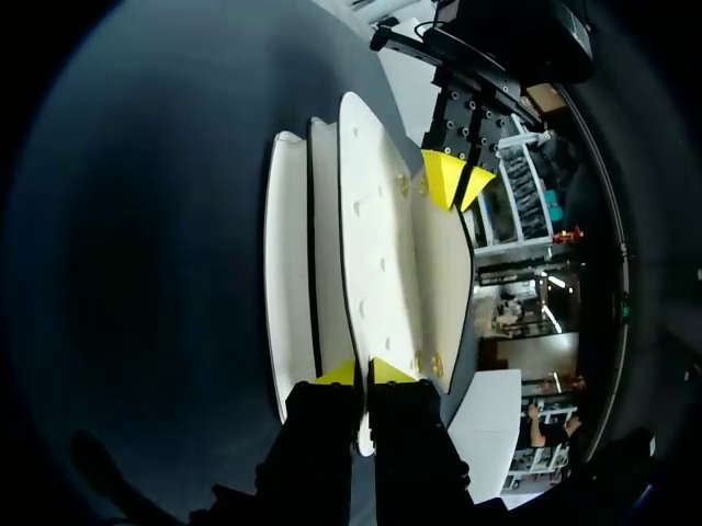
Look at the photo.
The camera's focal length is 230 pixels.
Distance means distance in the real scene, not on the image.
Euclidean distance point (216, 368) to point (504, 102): 9.3 in
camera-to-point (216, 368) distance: 3.7 in
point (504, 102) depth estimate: 4.1 in
